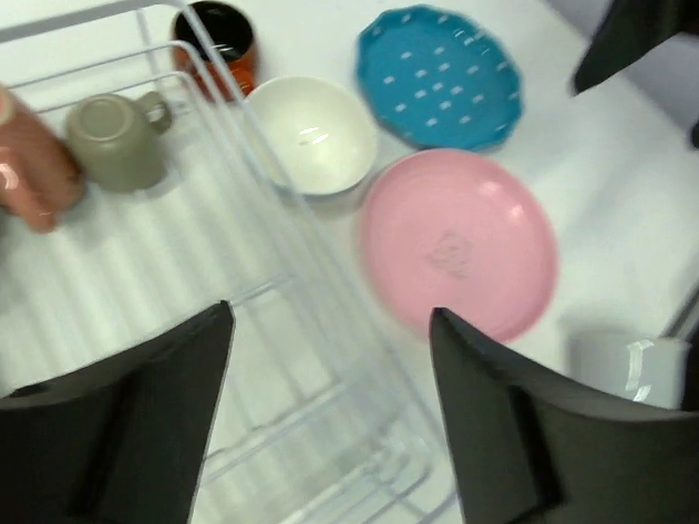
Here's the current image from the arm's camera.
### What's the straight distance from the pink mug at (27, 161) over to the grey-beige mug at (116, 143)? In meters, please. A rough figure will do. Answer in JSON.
{"estimate_m": 0.06}

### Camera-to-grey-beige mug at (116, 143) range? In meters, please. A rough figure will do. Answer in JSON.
{"estimate_m": 0.32}

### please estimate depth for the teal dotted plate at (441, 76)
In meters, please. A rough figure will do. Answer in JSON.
{"estimate_m": 0.49}

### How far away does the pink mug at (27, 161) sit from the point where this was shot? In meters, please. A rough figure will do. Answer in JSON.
{"estimate_m": 0.29}

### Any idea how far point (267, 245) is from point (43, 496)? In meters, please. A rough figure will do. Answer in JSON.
{"estimate_m": 0.33}

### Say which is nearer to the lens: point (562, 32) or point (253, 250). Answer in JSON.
{"estimate": "point (253, 250)"}

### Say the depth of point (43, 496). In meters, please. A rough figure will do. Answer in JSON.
{"estimate_m": 0.06}

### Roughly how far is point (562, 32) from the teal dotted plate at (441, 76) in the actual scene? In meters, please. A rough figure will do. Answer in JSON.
{"estimate_m": 0.22}

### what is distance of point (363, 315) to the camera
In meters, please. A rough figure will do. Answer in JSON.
{"estimate_m": 0.39}

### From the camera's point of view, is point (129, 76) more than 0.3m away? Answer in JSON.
{"estimate": true}

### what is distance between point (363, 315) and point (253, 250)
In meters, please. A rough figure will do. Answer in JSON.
{"estimate_m": 0.11}

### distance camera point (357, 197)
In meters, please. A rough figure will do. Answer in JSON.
{"estimate_m": 0.43}

